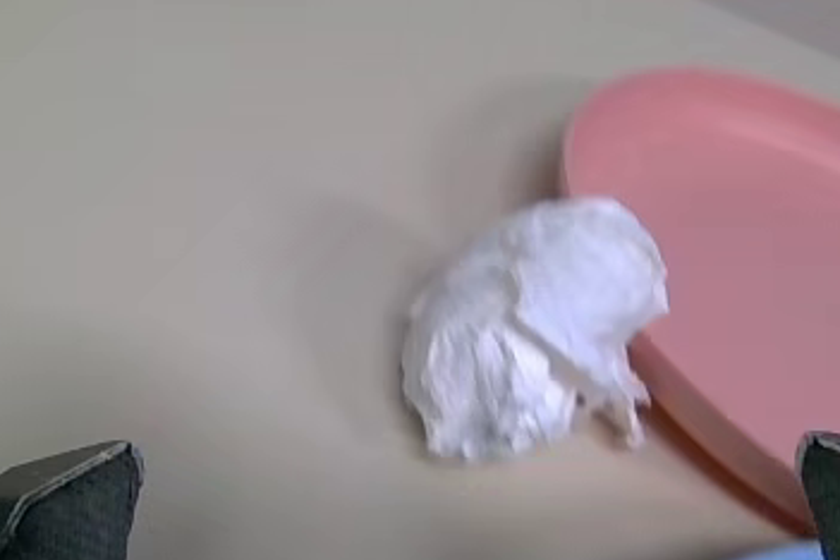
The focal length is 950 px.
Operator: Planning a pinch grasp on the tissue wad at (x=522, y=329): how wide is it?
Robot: It measures about 5.3 centimeters.
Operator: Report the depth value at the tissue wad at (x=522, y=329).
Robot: Close to 19.4 centimeters.
